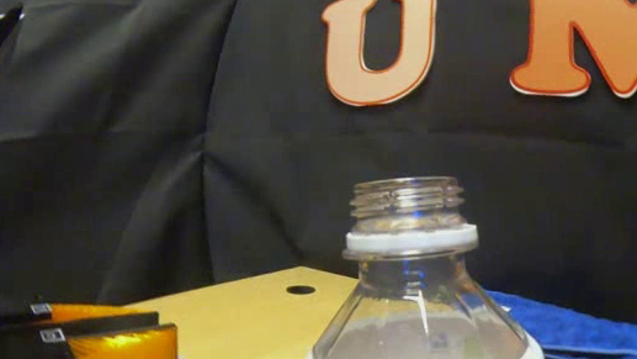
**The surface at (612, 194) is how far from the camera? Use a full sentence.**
Along the camera's viewing axis, the surface at (612, 194) is 434 millimeters out.

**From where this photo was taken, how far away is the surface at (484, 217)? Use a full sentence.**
The camera's distance to the surface at (484, 217) comes out to 574 millimeters.

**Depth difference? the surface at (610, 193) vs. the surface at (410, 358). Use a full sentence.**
The depth of the surface at (610, 193) exceeds that of the surface at (410, 358) by 364 millimeters.

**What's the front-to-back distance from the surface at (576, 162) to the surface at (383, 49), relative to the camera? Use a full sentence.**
Seen from the camera, the surface at (383, 49) lies further off than the surface at (576, 162) by about 256 millimeters.

